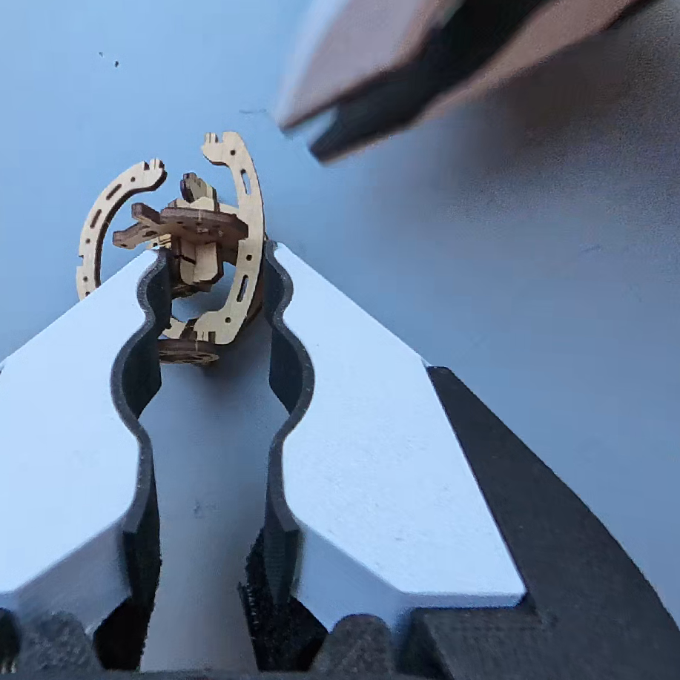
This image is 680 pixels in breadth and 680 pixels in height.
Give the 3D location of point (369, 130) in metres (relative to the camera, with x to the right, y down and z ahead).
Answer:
(0.005, -0.046, 0.132)

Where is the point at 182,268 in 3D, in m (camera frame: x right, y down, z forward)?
(-0.037, -0.017, 0.133)

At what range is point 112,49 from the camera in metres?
0.184

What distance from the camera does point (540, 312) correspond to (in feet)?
0.532

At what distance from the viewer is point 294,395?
0.104m

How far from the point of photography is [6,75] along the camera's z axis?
0.605ft

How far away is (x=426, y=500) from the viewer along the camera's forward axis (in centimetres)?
7.8

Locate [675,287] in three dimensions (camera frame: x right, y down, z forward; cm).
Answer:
(7.7, -1.4, 16.2)

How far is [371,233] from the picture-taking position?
16.8 centimetres

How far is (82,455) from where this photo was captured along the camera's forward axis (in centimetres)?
7.5

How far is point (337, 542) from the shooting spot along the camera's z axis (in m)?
0.071

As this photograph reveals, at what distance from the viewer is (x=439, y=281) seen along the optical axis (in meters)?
0.165
